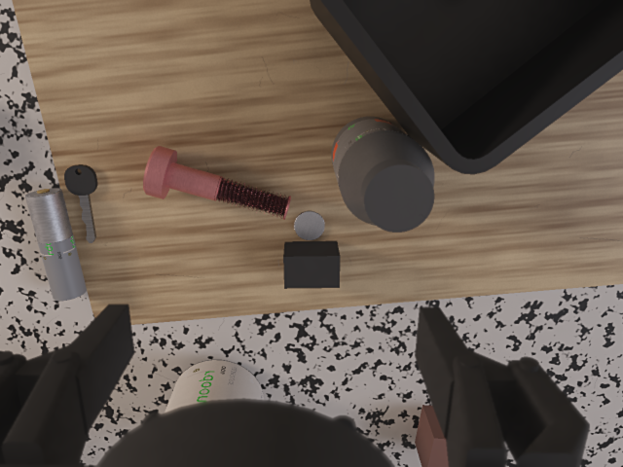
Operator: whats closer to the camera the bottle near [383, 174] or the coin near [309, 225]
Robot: The bottle.
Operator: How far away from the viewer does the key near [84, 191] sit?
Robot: 12 inches.
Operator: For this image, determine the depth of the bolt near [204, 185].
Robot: 12 inches.
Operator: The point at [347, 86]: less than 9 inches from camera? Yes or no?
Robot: No.
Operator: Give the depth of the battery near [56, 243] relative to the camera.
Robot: 12 inches.
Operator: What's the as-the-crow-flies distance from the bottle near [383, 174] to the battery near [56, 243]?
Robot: 8 inches.
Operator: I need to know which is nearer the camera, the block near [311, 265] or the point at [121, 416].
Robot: The block near [311, 265].
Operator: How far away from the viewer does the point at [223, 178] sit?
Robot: 12 inches.
